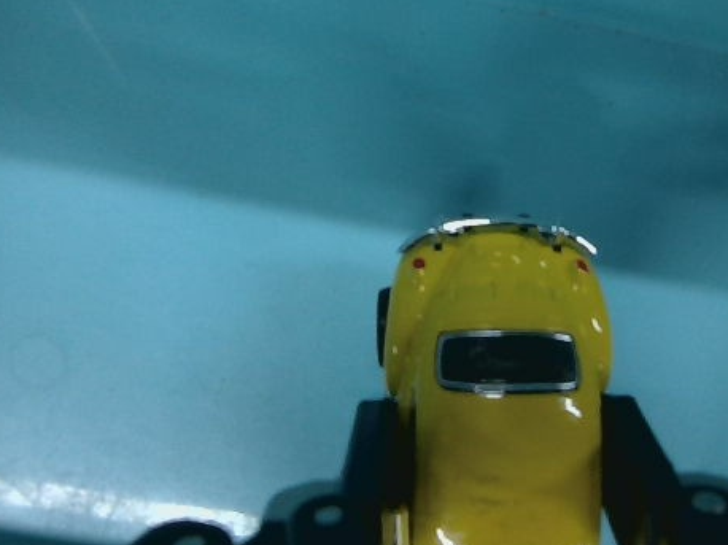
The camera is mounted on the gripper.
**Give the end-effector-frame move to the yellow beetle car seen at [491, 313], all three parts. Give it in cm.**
left by 0.2, up by 3.4 and back by 1.5

